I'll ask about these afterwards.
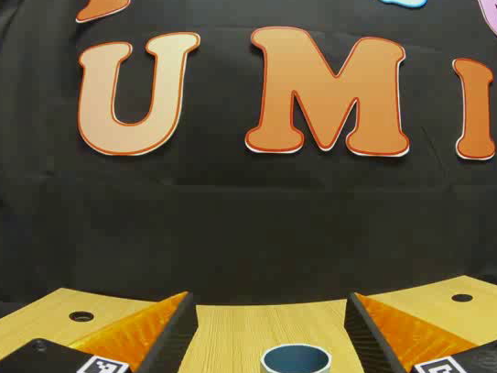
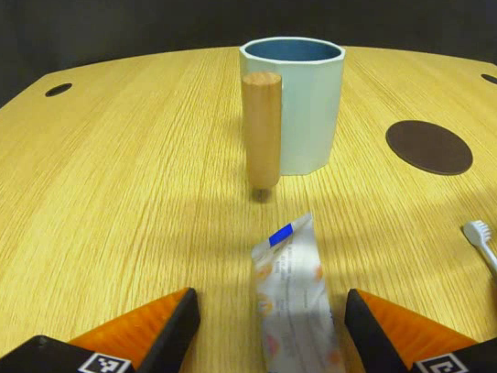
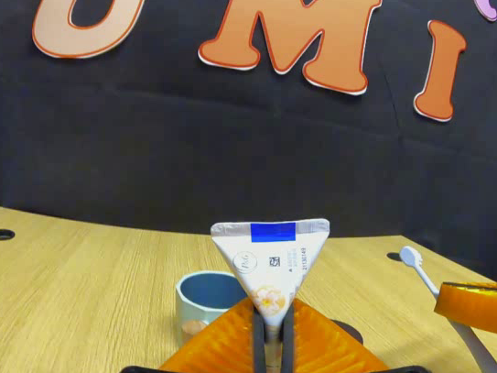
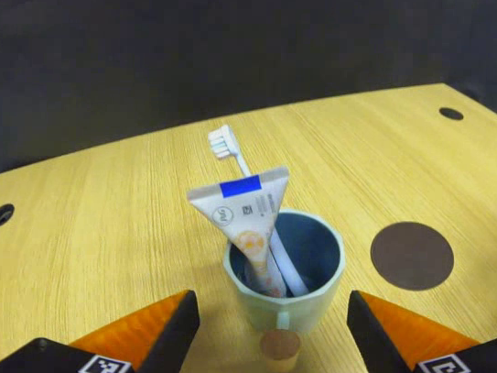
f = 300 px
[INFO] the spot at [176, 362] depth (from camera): 10.5 centimeters
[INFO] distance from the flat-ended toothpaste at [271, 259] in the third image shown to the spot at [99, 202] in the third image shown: 56.9 centimeters
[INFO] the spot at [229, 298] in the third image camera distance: 30.9 centimeters
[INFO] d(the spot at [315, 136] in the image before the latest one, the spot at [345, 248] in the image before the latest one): 30.5 centimeters
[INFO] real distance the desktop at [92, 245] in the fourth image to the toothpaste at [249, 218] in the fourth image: 28.2 centimeters
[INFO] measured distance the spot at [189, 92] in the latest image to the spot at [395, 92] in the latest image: 45.6 centimeters
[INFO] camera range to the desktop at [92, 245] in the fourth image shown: 33.1 centimeters
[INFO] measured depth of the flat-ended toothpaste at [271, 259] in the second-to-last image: 13.0 centimeters
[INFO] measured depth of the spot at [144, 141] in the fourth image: 50.7 centimeters
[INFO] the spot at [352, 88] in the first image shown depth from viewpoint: 59.2 centimeters
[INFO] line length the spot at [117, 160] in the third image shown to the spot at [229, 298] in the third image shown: 41.1 centimeters
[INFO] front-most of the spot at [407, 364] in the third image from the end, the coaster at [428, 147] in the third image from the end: The spot at [407, 364] in the third image from the end
